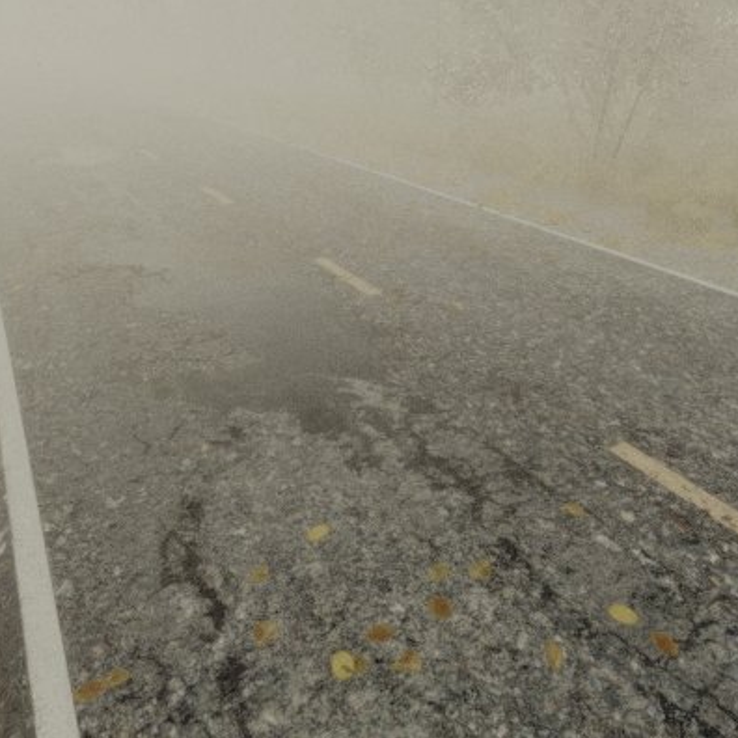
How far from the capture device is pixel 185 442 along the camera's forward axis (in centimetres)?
481

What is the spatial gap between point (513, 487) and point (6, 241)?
9042 mm

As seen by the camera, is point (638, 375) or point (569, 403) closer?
point (569, 403)

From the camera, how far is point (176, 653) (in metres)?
3.27

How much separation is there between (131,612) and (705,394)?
444 centimetres

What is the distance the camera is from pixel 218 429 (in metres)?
4.90

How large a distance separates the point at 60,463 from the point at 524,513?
11.3ft

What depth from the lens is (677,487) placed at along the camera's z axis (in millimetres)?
3796

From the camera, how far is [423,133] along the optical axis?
15446 mm

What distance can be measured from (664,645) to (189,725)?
2311mm

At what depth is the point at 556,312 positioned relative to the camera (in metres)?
6.25

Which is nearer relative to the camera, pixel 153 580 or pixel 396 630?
pixel 396 630

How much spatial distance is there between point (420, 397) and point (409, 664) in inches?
92.6

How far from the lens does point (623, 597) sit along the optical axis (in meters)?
3.14

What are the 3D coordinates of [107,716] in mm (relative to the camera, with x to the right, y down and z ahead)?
(-1212, 1639, 3043)

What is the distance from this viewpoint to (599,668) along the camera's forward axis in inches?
112

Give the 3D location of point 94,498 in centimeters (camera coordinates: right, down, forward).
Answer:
(-185, 88, 439)

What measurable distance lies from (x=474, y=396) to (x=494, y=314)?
5.39 feet

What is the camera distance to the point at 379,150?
16210 millimetres

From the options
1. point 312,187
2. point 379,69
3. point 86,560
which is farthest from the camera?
point 379,69

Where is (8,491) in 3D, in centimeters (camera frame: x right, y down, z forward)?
(-251, 86, 460)

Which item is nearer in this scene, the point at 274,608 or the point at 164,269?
the point at 274,608

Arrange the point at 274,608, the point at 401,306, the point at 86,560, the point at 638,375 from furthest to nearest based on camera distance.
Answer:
the point at 401,306
the point at 638,375
the point at 86,560
the point at 274,608
